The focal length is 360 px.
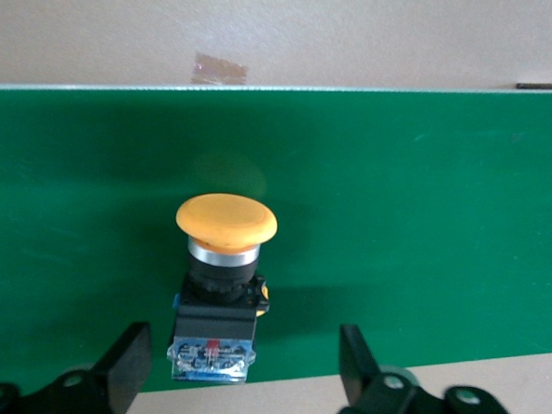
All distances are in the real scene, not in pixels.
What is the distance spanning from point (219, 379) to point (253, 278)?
43 millimetres

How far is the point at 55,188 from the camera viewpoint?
0.475 feet

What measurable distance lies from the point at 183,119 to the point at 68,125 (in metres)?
0.04

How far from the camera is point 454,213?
175 mm

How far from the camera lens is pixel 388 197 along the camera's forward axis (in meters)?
0.17

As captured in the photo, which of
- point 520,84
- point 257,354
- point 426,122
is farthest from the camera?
point 520,84

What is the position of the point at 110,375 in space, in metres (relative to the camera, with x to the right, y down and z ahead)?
(-0.053, 0.054, 0.114)

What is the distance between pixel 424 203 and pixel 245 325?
100 millimetres

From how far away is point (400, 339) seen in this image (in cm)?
19.5

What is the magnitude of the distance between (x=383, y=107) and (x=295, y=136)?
0.04m

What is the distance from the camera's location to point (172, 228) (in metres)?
0.16

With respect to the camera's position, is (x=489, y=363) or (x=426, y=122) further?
(x=489, y=363)

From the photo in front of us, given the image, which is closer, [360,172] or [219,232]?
[219,232]

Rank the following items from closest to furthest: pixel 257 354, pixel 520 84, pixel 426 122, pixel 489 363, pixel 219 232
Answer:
pixel 219 232, pixel 426 122, pixel 257 354, pixel 520 84, pixel 489 363

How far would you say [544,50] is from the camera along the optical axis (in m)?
0.22

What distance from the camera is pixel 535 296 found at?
200 mm

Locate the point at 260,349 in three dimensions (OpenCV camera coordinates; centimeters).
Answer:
(-0.8, 7.3, 18.4)

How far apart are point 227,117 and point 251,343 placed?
0.297 ft

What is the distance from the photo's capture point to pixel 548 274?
197mm

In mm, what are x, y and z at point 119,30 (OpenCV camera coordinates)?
(-82, -93, 187)

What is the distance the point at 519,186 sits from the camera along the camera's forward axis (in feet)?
0.58

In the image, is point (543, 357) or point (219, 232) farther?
point (543, 357)

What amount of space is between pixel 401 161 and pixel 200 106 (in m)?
0.09
